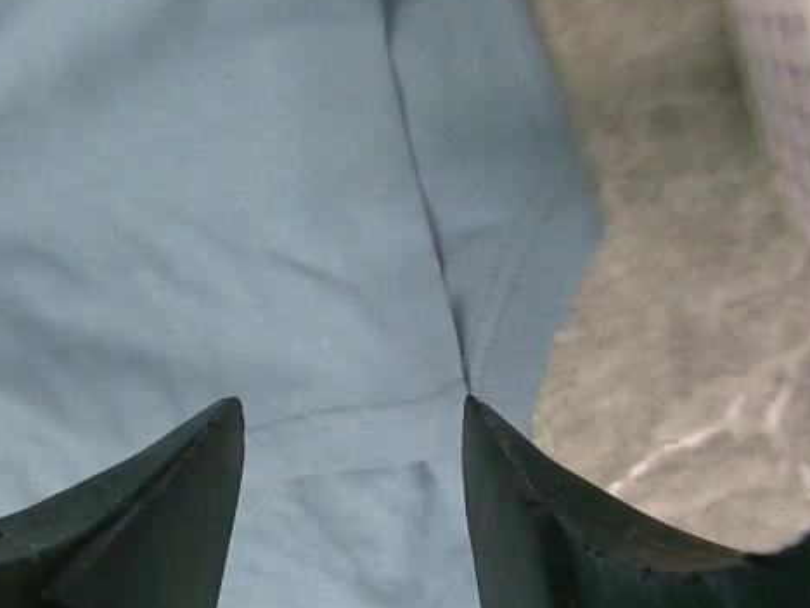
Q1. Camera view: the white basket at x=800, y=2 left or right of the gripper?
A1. right

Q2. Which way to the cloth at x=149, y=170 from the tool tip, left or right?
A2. left

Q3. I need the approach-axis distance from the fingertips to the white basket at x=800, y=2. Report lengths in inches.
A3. 2.2 in

